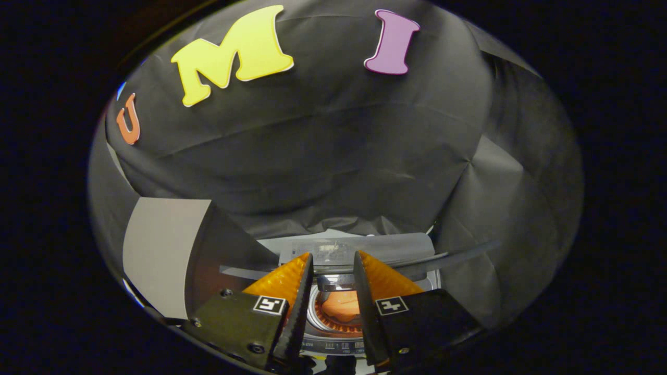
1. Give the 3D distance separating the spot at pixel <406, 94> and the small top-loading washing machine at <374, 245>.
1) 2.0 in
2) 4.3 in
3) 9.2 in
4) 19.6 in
4)
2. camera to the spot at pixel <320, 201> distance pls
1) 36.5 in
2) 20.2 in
1)
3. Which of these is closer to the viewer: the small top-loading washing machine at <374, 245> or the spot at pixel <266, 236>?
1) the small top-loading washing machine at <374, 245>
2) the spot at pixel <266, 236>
1)
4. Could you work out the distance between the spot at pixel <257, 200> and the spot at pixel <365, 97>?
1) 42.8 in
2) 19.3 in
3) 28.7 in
3)
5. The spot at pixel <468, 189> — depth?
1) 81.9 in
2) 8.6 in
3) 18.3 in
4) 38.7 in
3)
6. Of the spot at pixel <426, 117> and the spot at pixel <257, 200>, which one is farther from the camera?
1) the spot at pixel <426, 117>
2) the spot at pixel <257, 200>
2)
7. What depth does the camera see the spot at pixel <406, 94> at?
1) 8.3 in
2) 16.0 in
2)
